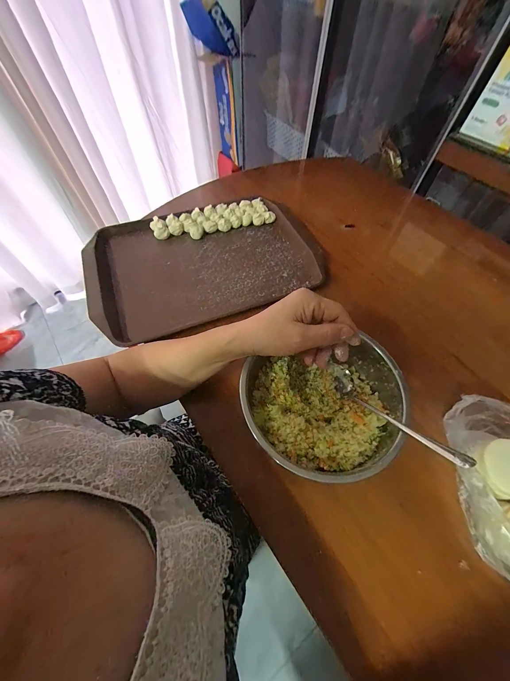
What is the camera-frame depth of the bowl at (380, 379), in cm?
31.8
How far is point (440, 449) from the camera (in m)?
0.280
